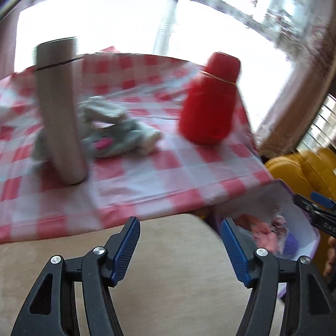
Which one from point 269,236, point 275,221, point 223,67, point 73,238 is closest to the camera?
point 73,238

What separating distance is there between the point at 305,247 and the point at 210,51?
37.44 inches

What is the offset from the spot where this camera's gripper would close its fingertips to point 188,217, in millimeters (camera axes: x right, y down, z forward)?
(22, 33, 110)

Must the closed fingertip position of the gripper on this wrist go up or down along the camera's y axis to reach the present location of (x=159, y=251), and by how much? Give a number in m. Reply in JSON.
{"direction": "down", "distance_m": 0.067}

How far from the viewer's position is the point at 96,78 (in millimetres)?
525

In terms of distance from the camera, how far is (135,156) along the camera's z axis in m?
0.32

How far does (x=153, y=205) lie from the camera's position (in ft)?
0.79

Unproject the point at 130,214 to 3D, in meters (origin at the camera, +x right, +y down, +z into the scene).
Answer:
(-0.056, 0.068, 0.223)

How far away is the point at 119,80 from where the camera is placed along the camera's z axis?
1.842 feet

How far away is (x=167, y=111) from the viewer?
1.636 ft

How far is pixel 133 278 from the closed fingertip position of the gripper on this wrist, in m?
0.11

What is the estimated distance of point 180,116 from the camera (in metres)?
0.39

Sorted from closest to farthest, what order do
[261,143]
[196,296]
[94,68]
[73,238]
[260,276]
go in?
[260,276] → [196,296] → [73,238] → [94,68] → [261,143]

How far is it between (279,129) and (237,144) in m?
1.02

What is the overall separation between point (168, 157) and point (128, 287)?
0.25 metres

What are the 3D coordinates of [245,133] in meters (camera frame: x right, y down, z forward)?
(0.230, -0.109, 0.430)

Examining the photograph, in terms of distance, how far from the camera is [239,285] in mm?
163

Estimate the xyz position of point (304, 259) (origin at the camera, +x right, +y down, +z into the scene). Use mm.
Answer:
(72, 48, 51)

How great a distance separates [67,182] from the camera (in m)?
0.23

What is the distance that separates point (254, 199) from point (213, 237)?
295 millimetres

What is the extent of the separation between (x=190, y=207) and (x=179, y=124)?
0.749 ft

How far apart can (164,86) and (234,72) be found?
1.160 feet

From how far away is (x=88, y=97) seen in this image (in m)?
0.51

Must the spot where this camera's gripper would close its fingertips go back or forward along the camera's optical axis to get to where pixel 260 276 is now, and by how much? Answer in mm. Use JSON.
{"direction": "back", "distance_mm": 79}

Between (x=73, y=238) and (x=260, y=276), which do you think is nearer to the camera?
(x=260, y=276)

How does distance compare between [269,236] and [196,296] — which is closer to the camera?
[196,296]
